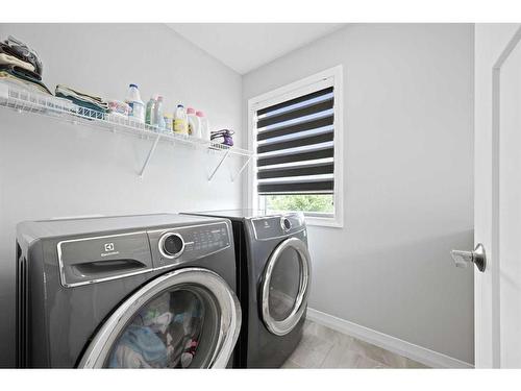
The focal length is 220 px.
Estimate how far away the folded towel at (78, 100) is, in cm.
113.8
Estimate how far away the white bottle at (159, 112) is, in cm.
146.3
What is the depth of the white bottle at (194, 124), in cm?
168.9
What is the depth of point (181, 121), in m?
1.582
